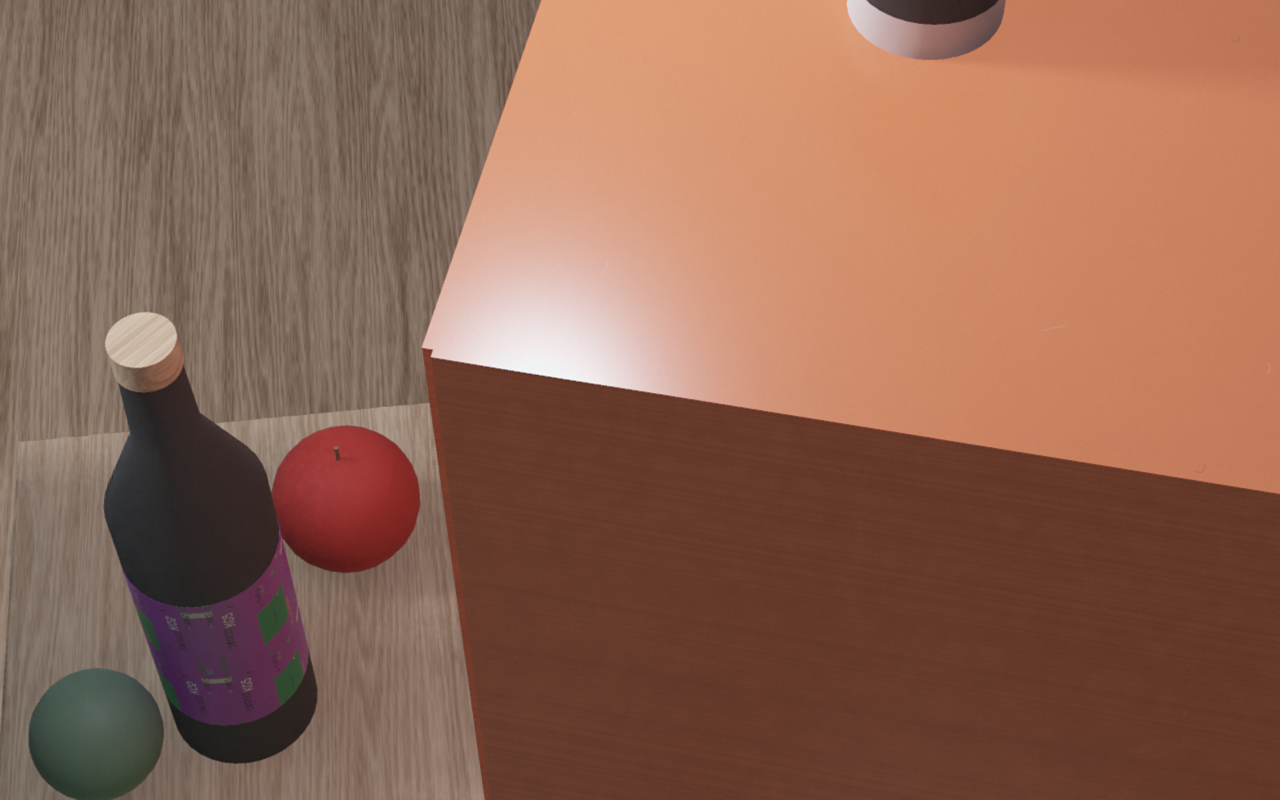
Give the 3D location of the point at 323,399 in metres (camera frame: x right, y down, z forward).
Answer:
(-0.322, -0.001, 2.378)

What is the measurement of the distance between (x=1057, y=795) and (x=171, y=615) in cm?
48.0

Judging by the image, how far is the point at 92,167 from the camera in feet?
8.455

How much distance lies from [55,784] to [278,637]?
137mm

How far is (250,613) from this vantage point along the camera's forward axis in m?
1.106

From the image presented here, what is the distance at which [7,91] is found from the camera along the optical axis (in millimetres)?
2650

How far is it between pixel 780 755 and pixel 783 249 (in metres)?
0.200

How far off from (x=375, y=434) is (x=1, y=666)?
106.8 cm

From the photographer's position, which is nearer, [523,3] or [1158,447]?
[1158,447]

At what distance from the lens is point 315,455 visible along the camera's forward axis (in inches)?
48.60

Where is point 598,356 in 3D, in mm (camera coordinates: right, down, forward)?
(-12, -12, 655)

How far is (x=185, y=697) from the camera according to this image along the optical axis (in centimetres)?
116.0

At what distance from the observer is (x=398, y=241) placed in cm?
250.6

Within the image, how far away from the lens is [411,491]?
1246mm

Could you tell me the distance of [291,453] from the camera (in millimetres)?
1247

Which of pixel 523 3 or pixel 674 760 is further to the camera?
pixel 523 3

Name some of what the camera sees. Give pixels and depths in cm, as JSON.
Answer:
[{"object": "ball", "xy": [96, 734], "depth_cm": 114.6}]

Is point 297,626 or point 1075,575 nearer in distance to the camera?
point 1075,575
